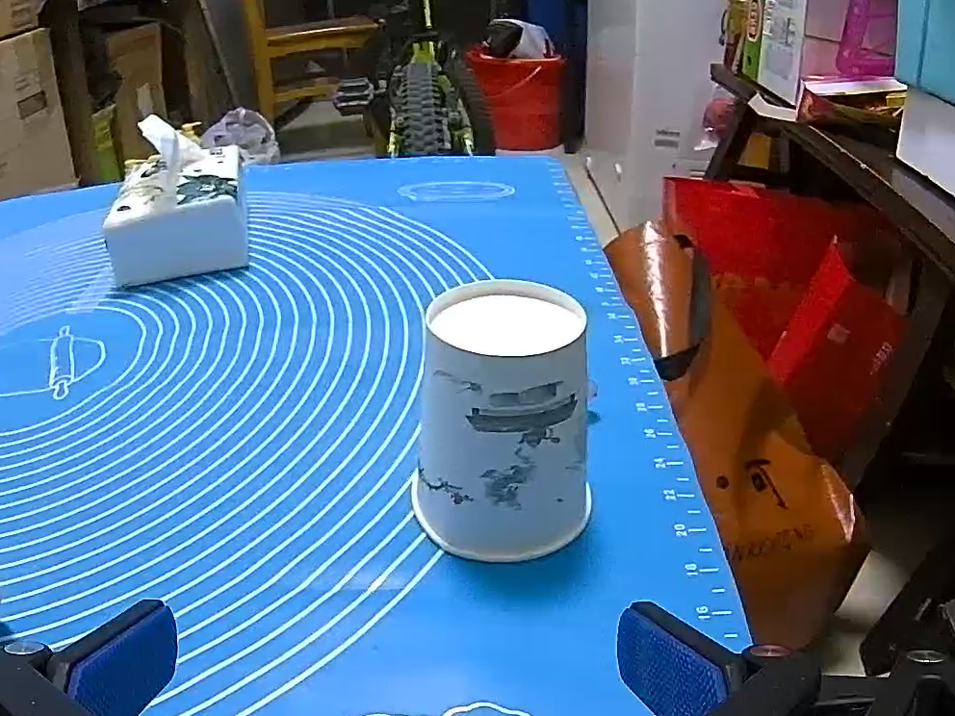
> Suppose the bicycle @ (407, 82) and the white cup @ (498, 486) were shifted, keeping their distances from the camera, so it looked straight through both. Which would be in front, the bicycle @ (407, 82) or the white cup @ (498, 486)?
the white cup
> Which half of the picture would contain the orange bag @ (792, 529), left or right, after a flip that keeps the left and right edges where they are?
right
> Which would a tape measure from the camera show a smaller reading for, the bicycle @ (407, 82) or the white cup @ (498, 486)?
the white cup
